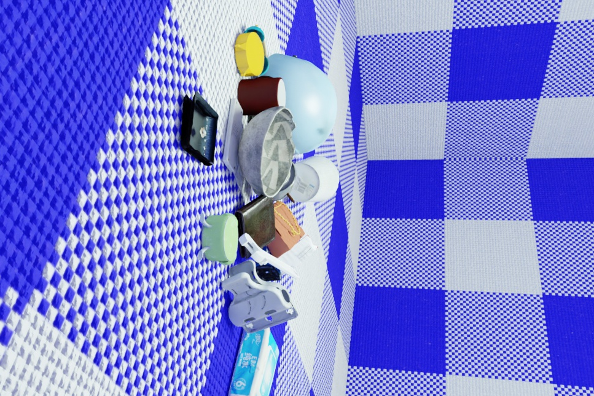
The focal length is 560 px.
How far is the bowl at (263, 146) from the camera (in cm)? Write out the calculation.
Opposite edges: (272, 107), (270, 197)
True span across the view ≈ 17.9 cm
Apparent span = √((272 - 270)² + (197 - 107)²) = 90 px
Distance = focal length · true span / apparent span = 560 · 17.9 / 90 = 111.4 cm
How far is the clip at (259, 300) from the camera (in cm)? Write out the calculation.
Opposite edges: (242, 261), (268, 327)
True span across the view ≈ 13.7 cm
Apparent span = √((268 - 242)² + (327 - 261)²) = 71 px
Distance = focal length · true span / apparent span = 560 · 13.7 / 71 = 108.1 cm
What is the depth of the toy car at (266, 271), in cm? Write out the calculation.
Opposite edges: (256, 271), (280, 271)
True span across the view ≈ 5.6 cm
Apparent span = 280 - 256 = 24 px
Distance = focal length · true span / apparent span = 560 · 5.6 / 24 = 130.7 cm
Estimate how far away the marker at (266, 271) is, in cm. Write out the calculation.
Opposite edges: (265, 247), (263, 279)
True span across the view ≈ 7.6 cm
Apparent span = √((265 - 263)² + (279 - 247)²) = 32 px
Distance = focal length · true span / apparent span = 560 · 7.6 / 32 = 133.0 cm
